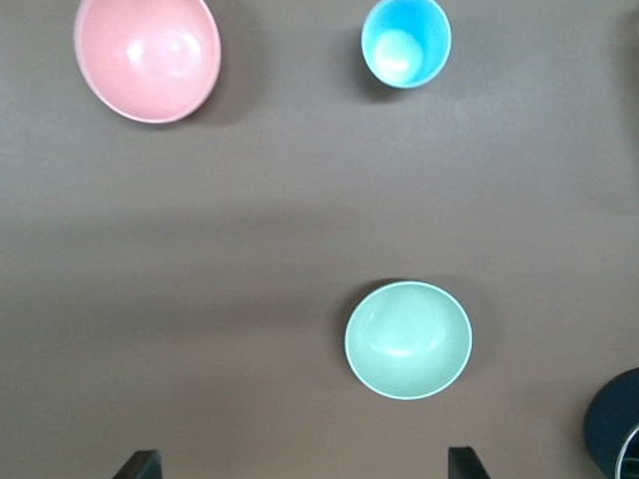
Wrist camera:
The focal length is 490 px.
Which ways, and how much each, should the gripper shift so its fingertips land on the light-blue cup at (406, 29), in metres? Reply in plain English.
Estimate: 0.081 metres to the right, 0.267 metres up and 0.349 metres forward.
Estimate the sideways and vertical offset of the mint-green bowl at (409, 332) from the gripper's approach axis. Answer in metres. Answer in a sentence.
In the gripper frame, pointing the fingers straight at the mint-green bowl at (409, 332) calls for a shift of 0.096 metres to the right and 0.050 metres down.
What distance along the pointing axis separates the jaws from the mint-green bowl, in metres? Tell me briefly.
Estimated 0.396 metres.
